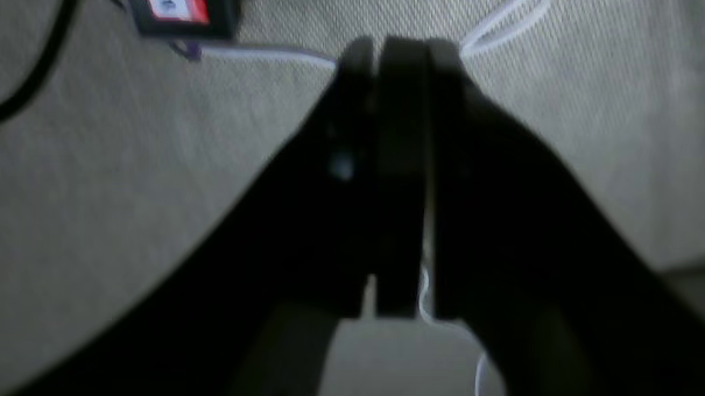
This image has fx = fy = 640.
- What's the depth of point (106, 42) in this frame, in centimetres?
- 73.9 centimetres
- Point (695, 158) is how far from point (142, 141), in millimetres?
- 762 millimetres
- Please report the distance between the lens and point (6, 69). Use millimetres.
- 771 millimetres
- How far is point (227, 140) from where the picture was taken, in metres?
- 0.856 metres
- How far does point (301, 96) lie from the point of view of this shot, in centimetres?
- 79.6 centimetres
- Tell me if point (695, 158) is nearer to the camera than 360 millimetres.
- no
